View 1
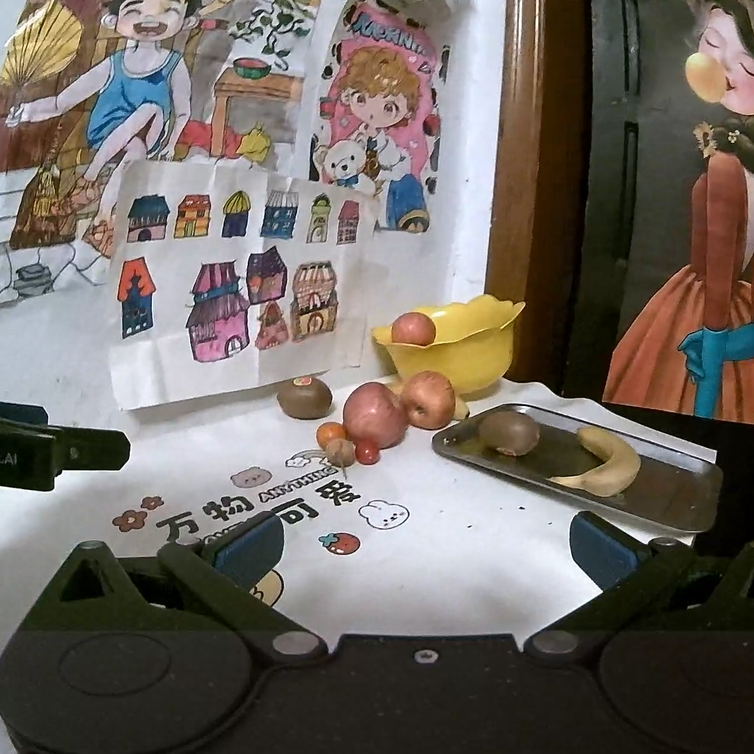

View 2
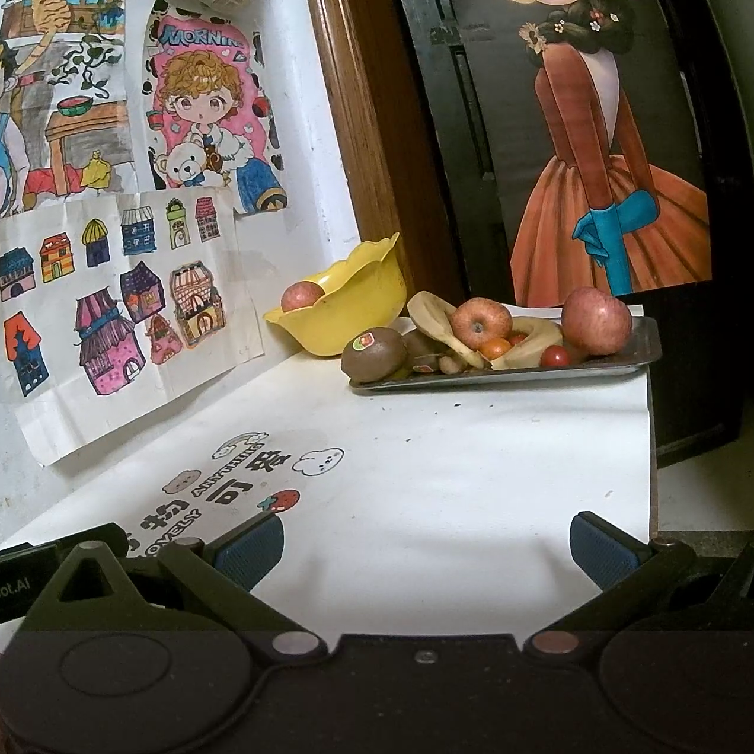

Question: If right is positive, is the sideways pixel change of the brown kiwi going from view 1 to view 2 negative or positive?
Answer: Negative.

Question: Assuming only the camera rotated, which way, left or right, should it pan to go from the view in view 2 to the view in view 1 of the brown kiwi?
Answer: Left.

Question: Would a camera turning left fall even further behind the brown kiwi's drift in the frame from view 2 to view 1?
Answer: Yes.

